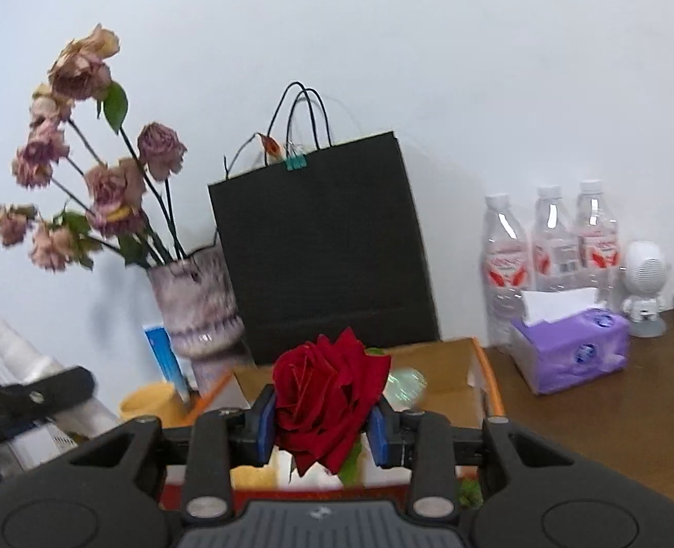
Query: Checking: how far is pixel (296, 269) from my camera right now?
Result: Pixel (296, 269) is at a depth of 47.7 cm.
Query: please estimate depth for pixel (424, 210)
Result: In this image, the depth of pixel (424, 210) is roughly 54.0 cm.
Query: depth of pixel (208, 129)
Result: From the viewpoint of this photo, pixel (208, 129) is 57.8 cm away.
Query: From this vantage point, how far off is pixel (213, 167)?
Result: The z-distance from the camera to pixel (213, 167) is 59.3 cm.
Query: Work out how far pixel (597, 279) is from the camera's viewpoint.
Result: In camera coordinates, pixel (597, 279) has a depth of 44.7 cm.
